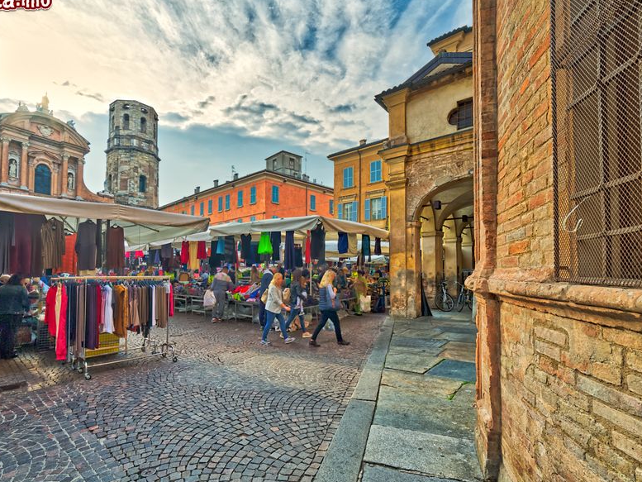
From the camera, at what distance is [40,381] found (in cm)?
473

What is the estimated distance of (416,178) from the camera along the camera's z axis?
11.1 metres

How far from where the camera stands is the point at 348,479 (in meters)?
2.77

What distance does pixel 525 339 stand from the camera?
245cm

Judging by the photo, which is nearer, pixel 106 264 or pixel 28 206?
pixel 28 206

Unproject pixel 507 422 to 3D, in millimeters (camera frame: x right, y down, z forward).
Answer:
(1395, 1374, 2695)

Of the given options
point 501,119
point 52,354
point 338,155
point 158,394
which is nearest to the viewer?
point 501,119

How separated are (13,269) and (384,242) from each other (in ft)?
51.4

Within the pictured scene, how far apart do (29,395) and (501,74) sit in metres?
6.50

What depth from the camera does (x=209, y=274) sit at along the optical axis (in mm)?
12738

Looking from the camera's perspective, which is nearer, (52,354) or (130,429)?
(130,429)

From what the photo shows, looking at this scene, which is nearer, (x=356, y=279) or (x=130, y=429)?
(x=130, y=429)

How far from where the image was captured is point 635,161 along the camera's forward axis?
1.71 meters

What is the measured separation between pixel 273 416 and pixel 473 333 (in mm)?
6313

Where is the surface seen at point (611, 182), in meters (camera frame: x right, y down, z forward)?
(1.43, -0.29, 1.83)

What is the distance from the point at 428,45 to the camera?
1438 cm

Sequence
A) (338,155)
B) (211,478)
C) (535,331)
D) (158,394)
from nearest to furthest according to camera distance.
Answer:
(535,331) → (211,478) → (158,394) → (338,155)

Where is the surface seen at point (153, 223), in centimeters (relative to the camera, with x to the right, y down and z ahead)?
(-321, -33, 635)

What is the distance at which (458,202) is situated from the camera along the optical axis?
44.2 ft

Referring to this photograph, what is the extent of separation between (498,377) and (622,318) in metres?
1.60

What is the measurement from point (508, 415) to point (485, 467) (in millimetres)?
545

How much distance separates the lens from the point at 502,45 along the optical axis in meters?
3.19

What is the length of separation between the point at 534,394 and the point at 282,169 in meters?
34.7
